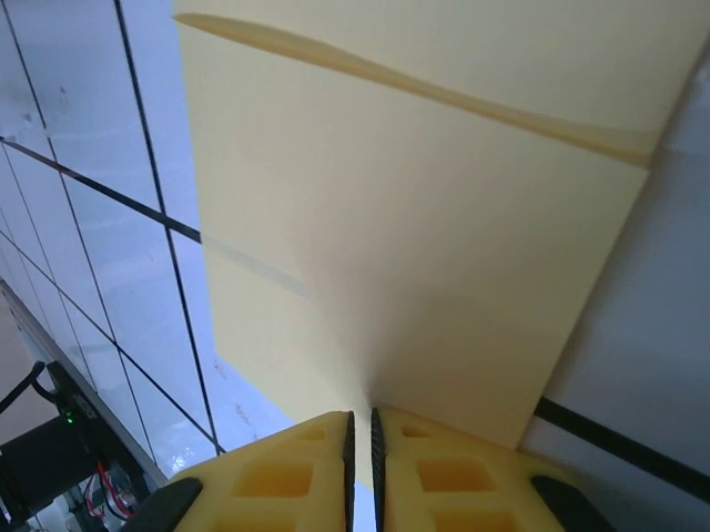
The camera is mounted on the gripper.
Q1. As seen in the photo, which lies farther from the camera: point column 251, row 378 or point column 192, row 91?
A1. Point column 251, row 378.

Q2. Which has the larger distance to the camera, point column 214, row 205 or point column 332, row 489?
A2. Point column 214, row 205.

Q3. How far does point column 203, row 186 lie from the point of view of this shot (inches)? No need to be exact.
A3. Around 4in.

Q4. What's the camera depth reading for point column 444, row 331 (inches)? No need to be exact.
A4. Around 3in.

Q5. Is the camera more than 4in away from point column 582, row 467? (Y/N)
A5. N.

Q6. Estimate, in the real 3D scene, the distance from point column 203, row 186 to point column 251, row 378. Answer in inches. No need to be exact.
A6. Around 2in.

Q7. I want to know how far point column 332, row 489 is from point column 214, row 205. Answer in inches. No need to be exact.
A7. Around 3in.

